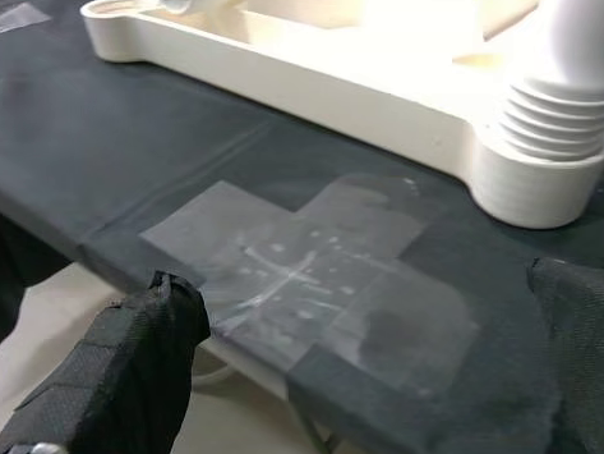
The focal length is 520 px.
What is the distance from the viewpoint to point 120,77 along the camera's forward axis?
415mm

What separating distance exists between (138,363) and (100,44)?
42.1cm

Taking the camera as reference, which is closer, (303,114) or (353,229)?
(353,229)

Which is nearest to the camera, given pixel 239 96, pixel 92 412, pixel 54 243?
pixel 92 412

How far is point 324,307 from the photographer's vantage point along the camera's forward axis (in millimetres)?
226

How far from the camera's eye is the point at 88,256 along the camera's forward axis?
27.9 cm

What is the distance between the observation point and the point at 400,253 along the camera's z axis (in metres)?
0.246

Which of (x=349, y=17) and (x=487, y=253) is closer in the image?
(x=487, y=253)

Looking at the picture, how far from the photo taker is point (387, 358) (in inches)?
8.01

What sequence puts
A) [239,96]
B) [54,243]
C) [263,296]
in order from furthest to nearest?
[239,96], [54,243], [263,296]

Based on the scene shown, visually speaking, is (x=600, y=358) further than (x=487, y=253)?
No

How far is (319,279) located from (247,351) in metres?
0.047

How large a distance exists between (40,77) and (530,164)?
0.366m

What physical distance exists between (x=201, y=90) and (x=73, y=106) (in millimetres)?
89

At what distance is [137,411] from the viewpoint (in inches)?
2.97

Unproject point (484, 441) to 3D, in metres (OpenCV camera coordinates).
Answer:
(0.063, 0.074, 0.174)

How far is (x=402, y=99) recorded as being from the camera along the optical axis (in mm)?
282

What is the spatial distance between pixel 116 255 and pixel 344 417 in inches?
5.61

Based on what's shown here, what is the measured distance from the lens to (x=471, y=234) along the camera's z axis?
25.2cm

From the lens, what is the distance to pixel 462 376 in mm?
193

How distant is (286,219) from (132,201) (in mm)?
87

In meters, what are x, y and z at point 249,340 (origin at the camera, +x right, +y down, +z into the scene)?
(-0.021, 0.048, 0.218)

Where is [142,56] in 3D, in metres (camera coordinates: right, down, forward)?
(-0.129, -0.138, 0.436)
